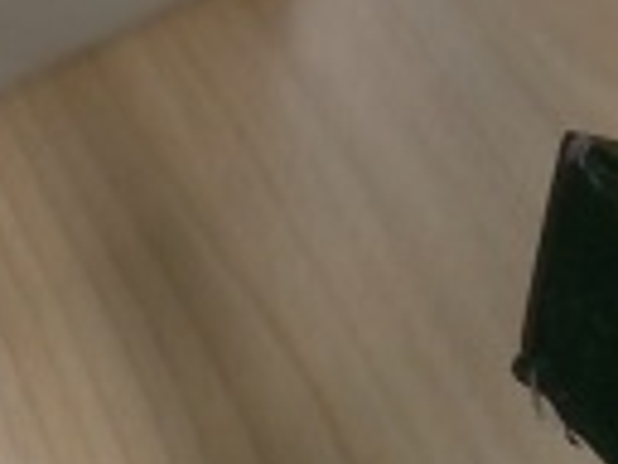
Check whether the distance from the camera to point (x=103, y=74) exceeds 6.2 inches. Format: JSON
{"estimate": true}

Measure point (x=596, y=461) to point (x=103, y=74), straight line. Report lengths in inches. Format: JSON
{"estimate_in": 5.0}

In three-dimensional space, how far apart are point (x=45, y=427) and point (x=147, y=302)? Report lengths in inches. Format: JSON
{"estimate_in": 1.3}

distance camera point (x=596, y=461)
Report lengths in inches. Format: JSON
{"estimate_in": 9.0}

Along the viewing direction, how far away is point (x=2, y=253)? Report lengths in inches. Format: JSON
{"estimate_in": 8.6}

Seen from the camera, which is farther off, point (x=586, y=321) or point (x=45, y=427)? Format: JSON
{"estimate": "point (x=45, y=427)"}

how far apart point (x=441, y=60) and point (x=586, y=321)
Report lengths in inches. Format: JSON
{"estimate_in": 6.0}

